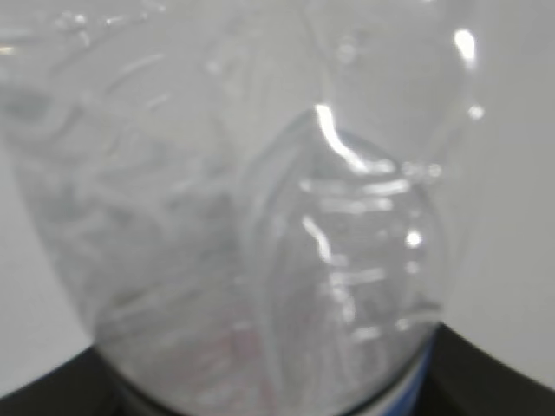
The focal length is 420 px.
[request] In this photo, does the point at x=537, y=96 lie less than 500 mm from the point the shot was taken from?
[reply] yes
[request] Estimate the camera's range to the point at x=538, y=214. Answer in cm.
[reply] 25.4 cm
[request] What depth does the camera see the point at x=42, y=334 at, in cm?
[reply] 25.7 cm
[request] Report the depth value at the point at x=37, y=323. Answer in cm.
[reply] 25.4 cm
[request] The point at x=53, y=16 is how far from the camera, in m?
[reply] 0.261 m
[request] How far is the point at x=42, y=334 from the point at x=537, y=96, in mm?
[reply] 345 mm
